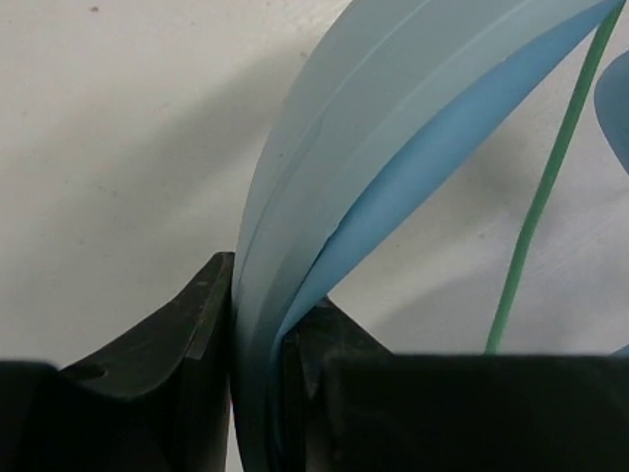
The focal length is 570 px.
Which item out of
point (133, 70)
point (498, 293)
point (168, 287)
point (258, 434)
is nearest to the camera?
point (258, 434)

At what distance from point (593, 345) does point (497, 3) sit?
298 millimetres

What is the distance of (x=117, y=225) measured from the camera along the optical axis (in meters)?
0.283

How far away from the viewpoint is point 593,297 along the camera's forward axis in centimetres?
32.0

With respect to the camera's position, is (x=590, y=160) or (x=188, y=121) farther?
(x=590, y=160)

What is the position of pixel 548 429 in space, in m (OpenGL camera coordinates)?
(0.013, -0.010, -0.032)

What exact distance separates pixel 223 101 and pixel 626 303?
24.4 centimetres

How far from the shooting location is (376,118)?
80 millimetres

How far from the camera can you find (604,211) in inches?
12.18

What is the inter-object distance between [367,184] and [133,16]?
0.223m

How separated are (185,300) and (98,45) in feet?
0.663

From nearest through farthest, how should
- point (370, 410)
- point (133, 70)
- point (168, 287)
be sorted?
point (370, 410) < point (133, 70) < point (168, 287)

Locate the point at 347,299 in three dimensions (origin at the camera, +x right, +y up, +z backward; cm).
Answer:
(1.7, -3.3, -30.6)

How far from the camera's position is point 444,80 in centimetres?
7.6

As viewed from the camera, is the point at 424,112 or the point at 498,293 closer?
the point at 424,112

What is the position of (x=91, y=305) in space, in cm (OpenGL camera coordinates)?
(-11.6, -3.6, -29.1)

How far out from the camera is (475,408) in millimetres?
33

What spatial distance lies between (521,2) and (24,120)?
0.257 metres

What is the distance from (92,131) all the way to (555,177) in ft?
0.777

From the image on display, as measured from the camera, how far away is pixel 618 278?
319 millimetres

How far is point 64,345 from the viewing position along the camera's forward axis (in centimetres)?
29.4

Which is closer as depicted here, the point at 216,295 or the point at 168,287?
the point at 216,295

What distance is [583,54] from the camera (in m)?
0.288
